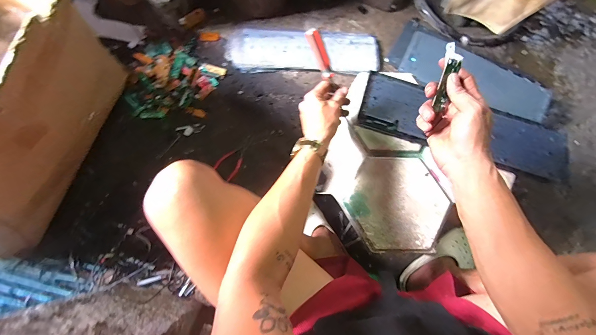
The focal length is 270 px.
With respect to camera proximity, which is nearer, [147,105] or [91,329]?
[91,329]

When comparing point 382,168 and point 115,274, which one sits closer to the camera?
point 382,168

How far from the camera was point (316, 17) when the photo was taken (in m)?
0.906

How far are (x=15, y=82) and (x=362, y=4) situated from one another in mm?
943

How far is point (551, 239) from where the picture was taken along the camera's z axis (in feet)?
2.605

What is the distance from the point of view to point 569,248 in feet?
2.566

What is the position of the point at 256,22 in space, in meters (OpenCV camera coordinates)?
(-0.134, -0.469, 0.877)

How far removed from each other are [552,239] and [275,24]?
41.93 inches

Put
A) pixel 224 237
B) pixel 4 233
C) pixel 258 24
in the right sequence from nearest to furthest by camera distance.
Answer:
pixel 224 237
pixel 4 233
pixel 258 24

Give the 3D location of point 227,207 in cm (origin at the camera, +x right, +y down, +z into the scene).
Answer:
(-9.9, 5.6, 38.0)

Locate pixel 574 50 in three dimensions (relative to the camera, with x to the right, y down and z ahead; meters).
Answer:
(0.978, -0.413, 0.959)

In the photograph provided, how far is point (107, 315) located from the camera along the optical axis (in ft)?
1.554

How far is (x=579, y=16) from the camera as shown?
988mm

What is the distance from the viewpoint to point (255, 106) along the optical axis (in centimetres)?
82.1

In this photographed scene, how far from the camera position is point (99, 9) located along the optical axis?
0.798 metres

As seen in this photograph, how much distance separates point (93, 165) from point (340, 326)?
2.315ft

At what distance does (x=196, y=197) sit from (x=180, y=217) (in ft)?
0.102

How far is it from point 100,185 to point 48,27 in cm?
41.0

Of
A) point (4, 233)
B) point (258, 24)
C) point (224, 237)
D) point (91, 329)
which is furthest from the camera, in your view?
point (258, 24)

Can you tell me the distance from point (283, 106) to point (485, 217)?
635 mm

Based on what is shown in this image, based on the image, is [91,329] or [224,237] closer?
[224,237]

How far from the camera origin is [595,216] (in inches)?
30.61

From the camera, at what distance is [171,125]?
800mm
